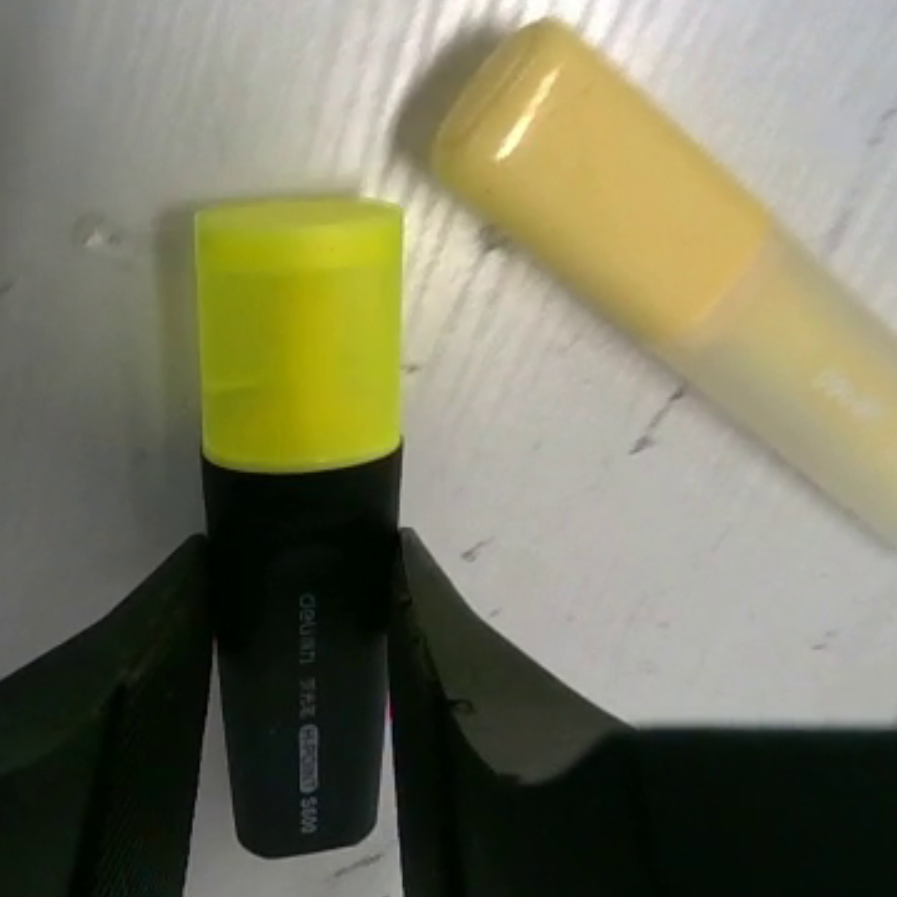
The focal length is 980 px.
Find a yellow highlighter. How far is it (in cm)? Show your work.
Pixel: (301, 403)
Edges: (208, 528), (396, 528)
Span in the image = 396 - 208 = 188 px
True span ≈ 2.5 cm
Distance from the camera = focal length * true span / span in the image = 980 * 2.5 / 188 = 13.0 cm
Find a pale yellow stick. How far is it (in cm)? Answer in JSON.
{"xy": [740, 328], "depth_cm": 12.9}
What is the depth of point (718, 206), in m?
0.124
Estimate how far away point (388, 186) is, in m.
0.131
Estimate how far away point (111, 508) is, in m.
0.142
